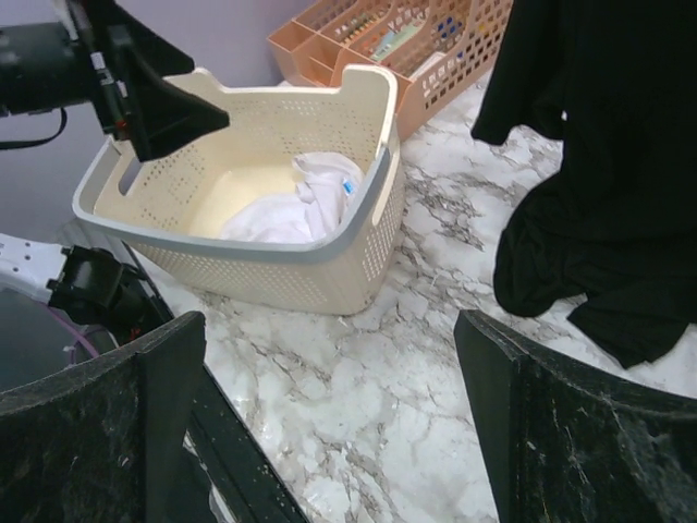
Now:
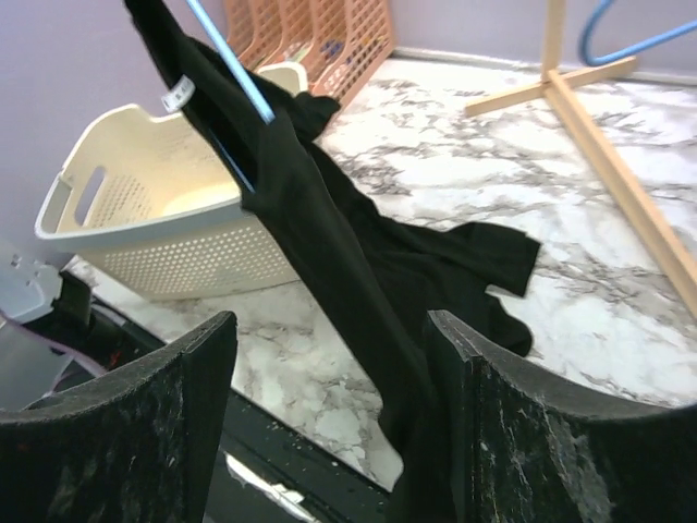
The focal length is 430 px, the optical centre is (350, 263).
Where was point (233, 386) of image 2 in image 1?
[236, 409]
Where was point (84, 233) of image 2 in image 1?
[117, 226]
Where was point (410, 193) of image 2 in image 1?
[481, 247]
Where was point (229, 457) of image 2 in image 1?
[213, 485]
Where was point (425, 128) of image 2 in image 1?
[524, 166]
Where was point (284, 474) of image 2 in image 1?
out of view
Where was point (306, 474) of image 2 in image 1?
out of view
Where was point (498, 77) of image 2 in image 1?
hidden
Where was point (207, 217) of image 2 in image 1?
[240, 252]
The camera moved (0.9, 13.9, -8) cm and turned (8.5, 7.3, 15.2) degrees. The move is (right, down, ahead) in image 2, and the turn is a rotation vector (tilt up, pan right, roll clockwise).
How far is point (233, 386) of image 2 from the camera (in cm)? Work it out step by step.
Same point in image 1: (236, 409)
Lens distortion: small
Corrected for the turn = (236, 409) rotated by (-8.5, -7.3, -15.2) degrees = (222, 528)
Parallax in y = 528 - 386 = 142 px
Pixels from centre = 528 - 263 = 265 px
Depth = (focal length * move down - pixels from centre * move ahead) / parallax = (430 * 13.9 - 265 * (-8)) / 142 = (5977 - (-2120)) / 142 = 8097 / 142 = 57.0 cm
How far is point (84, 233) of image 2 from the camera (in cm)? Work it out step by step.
Same point in image 1: (117, 226)
Lens distortion: small
Corrected for the turn = (117, 226) rotated by (-8.5, -7.3, -15.2) degrees = (45, 365)
Parallax in y = 365 - 233 = 132 px
Pixels from centre = 365 - 263 = 102 px
Depth = (focal length * move down - pixels from centre * move ahead) / parallax = (430 * 13.9 - 102 * (-8)) / 132 = (5977 - (-816)) / 132 = 6793 / 132 = 51.5 cm
